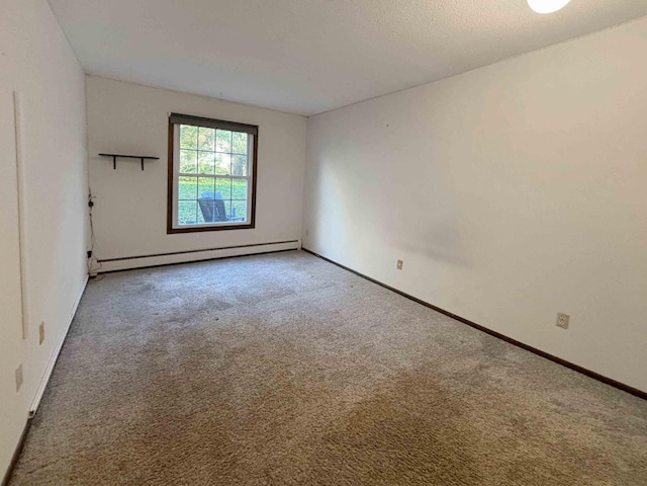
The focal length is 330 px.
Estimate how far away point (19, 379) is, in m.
1.518
